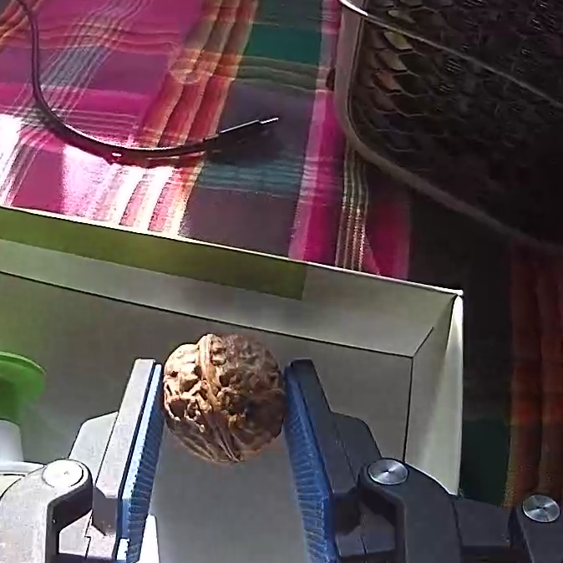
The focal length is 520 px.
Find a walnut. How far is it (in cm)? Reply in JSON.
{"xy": [224, 408], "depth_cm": 10.4}
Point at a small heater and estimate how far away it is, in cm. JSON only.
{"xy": [530, 19], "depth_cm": 10.7}
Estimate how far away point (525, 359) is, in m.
0.14
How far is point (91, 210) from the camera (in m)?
0.17
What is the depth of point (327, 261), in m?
0.16
